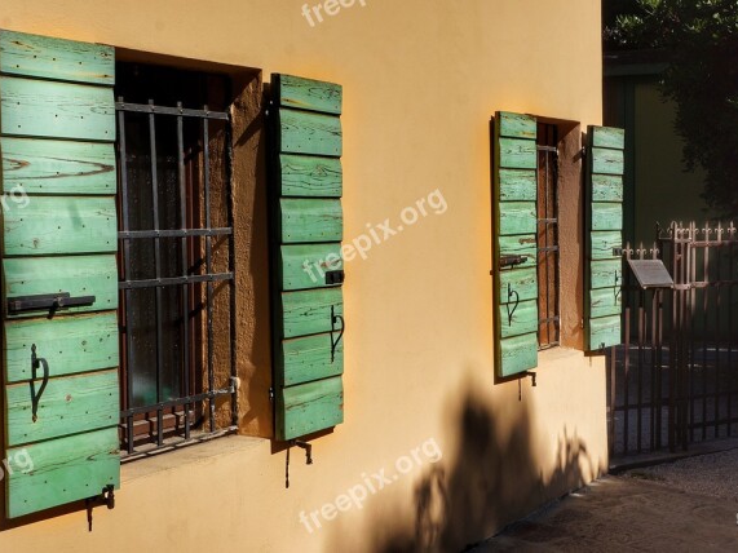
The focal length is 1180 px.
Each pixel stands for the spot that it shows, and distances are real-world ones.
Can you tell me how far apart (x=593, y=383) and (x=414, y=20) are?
3174mm

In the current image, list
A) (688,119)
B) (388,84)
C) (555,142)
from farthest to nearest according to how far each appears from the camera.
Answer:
(688,119) → (555,142) → (388,84)

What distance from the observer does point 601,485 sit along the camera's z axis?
7964 millimetres

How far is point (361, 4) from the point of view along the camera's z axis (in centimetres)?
530

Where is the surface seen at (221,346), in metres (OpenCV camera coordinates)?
(-0.60, 0.28, 4.81)

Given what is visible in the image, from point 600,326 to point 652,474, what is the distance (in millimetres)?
1342

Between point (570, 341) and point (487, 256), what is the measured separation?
4.75 feet

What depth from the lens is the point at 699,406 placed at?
12.4 meters

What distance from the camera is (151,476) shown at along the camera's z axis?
4.17 metres

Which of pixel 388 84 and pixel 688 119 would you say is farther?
pixel 688 119

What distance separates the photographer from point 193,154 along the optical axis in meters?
4.68

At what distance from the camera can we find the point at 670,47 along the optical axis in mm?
13139

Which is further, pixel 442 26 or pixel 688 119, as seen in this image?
pixel 688 119

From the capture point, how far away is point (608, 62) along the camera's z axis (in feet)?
54.2

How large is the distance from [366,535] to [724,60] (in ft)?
28.1

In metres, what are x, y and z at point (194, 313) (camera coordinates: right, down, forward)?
(-0.69, 0.15, 4.73)

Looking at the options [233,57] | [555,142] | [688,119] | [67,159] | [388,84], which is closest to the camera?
[67,159]

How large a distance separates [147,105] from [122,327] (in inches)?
32.0

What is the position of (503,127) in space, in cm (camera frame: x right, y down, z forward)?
(74, -82, 646)

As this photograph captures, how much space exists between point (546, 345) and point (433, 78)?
2.32 meters

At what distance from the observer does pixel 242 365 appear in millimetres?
4814

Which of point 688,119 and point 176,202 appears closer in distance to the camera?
point 176,202

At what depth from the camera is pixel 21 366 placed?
11.7 ft
